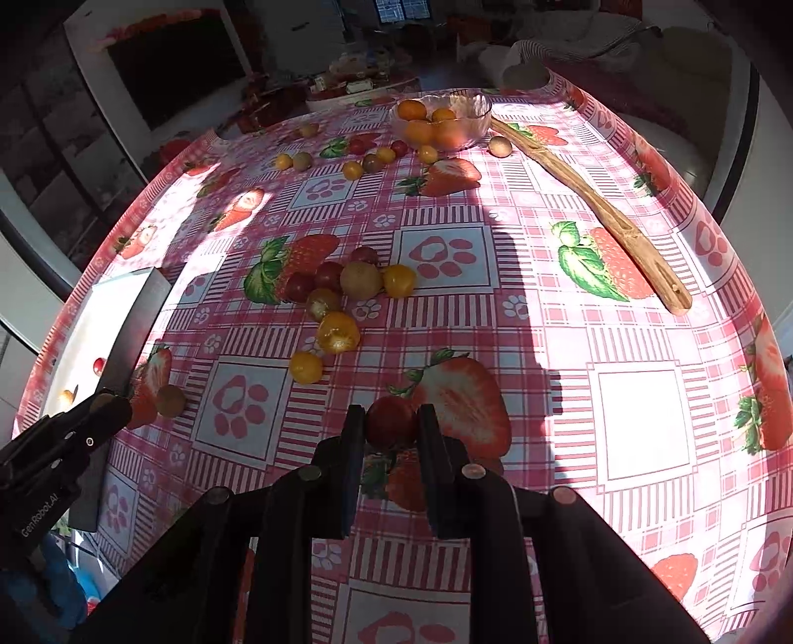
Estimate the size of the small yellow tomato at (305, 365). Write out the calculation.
Actual size ≈ 1.8 cm
Edges: (305, 351), (305, 383)
Size in the image = 383 − 351 = 32 px
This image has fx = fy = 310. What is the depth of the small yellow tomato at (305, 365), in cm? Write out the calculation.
Distance from the camera = focal length × actual size ÷ size in the image = 310 × 1.8 ÷ 32 = 17.4 cm
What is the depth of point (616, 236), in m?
0.18
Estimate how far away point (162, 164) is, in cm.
152.0
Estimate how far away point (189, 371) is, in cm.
20.6
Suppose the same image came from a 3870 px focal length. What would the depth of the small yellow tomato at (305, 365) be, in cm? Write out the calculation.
Distance from the camera = focal length × actual size ÷ size in the image = 3870 × 1.8 ÷ 32 = 217.7 cm
